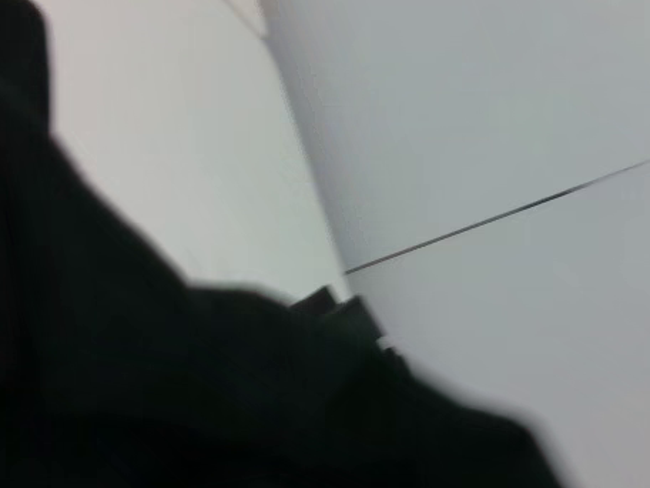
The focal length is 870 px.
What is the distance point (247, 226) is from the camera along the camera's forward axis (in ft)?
1.666

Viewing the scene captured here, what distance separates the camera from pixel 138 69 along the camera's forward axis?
1.399 ft

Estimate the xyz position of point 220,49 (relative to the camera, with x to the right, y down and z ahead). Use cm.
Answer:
(-7.1, -13.2, 58.9)

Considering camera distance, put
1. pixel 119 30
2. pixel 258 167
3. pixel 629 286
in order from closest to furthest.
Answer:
pixel 119 30
pixel 258 167
pixel 629 286

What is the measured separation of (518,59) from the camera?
29.26 inches

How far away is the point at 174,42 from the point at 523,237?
36.2 centimetres

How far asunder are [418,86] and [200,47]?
0.273 m

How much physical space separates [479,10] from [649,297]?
0.284 meters

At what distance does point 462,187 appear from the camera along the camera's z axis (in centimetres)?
74.7

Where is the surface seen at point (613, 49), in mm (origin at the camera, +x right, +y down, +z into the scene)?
(243, -164, 723)

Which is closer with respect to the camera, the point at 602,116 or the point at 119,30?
the point at 119,30

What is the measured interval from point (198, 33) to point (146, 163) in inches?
7.29

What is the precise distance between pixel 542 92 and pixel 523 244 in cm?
13.2

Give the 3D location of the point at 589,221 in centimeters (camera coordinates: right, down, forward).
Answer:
(22.1, -1.8, 71.9)

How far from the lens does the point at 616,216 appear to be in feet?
2.343

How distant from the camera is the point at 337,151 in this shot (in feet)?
2.549

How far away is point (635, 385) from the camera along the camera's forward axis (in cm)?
70.6

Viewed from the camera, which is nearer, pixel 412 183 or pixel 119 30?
pixel 119 30

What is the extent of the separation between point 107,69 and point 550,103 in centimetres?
45.2

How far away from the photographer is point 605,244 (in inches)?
28.16

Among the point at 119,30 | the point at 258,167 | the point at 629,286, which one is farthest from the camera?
the point at 629,286

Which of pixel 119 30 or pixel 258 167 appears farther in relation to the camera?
pixel 258 167

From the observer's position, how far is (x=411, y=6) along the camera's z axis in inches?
30.33
